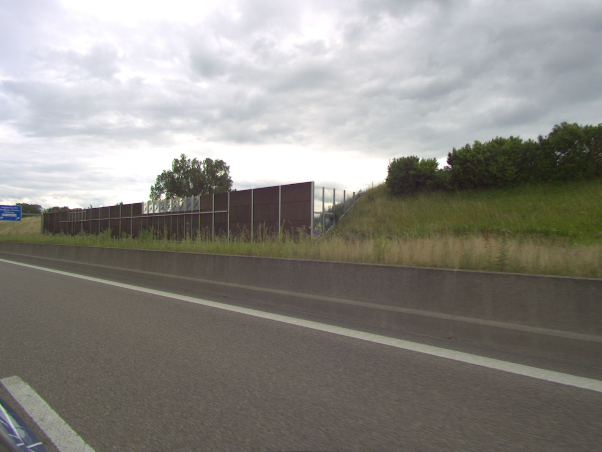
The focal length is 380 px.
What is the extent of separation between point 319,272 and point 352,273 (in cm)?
70

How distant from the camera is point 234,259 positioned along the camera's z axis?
8.28m

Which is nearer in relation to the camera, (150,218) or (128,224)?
(150,218)

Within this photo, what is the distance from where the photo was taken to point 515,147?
3618 centimetres

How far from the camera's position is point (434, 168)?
139 feet

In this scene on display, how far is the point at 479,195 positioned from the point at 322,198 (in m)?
16.7

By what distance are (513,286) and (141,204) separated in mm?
69744

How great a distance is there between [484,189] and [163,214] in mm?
47427

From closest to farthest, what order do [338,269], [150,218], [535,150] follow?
[338,269]
[535,150]
[150,218]

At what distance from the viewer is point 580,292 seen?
4.21 metres

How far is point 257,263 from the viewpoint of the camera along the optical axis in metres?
7.84

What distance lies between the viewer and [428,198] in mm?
41616

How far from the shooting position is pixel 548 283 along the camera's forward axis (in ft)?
14.7

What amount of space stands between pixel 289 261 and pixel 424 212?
34521mm

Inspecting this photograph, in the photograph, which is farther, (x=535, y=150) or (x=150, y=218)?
(x=150, y=218)

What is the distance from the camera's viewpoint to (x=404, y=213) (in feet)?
131

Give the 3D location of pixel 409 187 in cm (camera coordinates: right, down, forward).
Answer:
(1275, -440, 4397)

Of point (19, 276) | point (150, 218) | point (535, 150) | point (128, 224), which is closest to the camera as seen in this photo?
point (19, 276)

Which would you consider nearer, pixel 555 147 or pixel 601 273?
pixel 601 273

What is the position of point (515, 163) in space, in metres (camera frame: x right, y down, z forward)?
(20.53, -5.81, 35.85)

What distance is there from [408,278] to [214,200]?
48582 mm

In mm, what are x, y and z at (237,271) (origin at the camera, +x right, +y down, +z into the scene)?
(-1364, 965, 8161)

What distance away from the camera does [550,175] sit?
1358 inches
